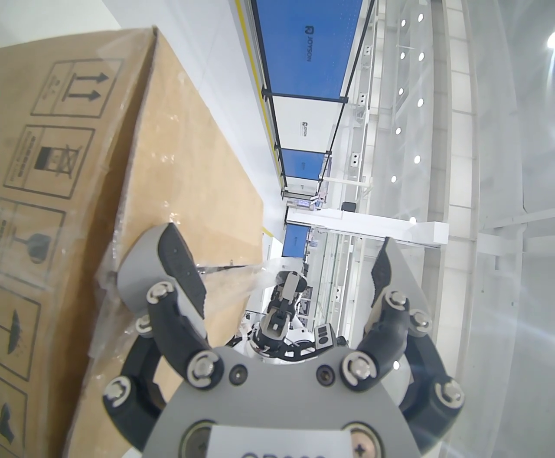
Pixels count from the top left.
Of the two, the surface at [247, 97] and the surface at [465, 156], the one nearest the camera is the surface at [247, 97].
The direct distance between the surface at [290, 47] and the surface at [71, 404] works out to 2.86 metres.
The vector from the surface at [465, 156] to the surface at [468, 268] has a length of 2.38 metres.
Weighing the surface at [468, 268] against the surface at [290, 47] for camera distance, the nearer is the surface at [290, 47].
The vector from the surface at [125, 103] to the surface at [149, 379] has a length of 0.11 metres.
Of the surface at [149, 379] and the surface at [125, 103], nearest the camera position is the surface at [149, 379].
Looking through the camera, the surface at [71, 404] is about 0.08 metres away.
